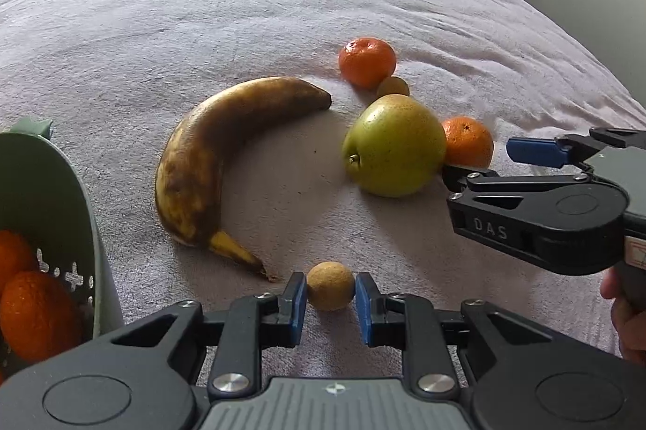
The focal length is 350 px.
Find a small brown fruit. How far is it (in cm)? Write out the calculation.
Position in the image: (330, 285)
Edges: (330, 261), (330, 310)
Apparent size = 310 - 261 = 49 px
Real size ≈ 2.2 cm
Distance = focal length * real size / apparent size = 350 * 2.2 / 49 = 15.7 cm
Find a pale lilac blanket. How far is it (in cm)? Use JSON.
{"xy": [192, 3], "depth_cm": 33.6}
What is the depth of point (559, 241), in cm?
10.1
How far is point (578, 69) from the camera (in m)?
0.483
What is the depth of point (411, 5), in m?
0.426
